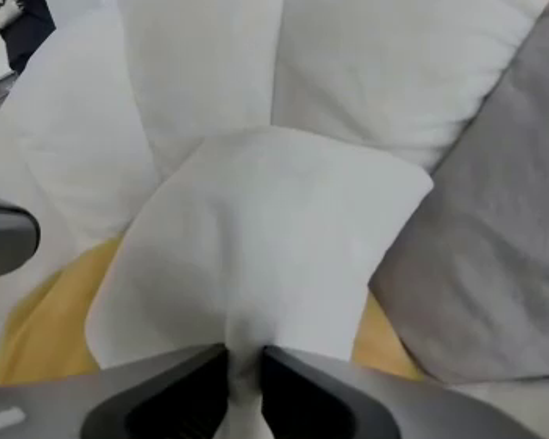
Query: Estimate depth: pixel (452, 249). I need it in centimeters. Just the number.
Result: 14.1
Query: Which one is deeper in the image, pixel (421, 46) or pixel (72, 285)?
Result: pixel (72, 285)
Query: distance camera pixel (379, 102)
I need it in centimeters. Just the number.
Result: 15.8
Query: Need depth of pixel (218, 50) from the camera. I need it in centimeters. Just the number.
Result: 19.5
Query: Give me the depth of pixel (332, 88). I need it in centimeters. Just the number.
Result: 17.0
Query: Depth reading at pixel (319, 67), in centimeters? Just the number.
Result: 17.1
